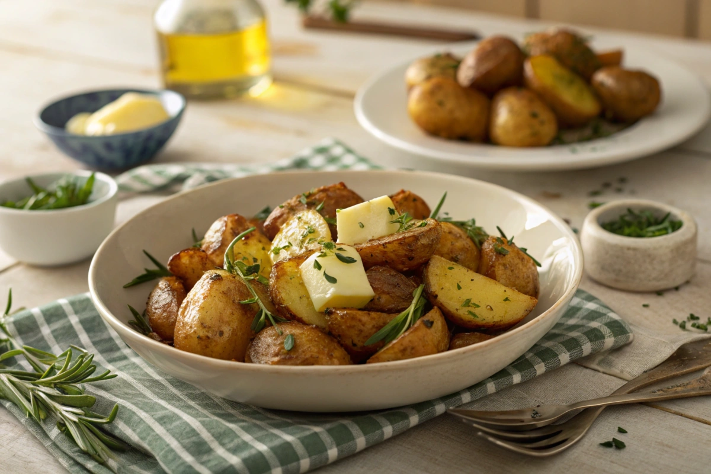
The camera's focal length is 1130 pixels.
Input: I'd like the distance from the camera to pixel column 191, row 213.
Output: 66.2 cm
Input: farther from camera: the small white bowl located at column 639, row 250 or the pat of butter located at column 120, row 116?
Output: the pat of butter
Input: Measured from the camera, is the blue speckled bowl located at column 109, row 144 farther than the potato wedge located at column 473, row 296?
Output: yes
Input: Which is farther away in this picture, pixel column 140, row 74 or pixel column 172, row 37?
Output: pixel column 140, row 74
Input: What's the z-distance of pixel column 511, row 378 from the camera?
Output: 55.6 cm
Input: How much is the distance from the potato wedge located at column 473, row 296 to the pat of butter located at column 120, row 116?
Output: 41.6 cm
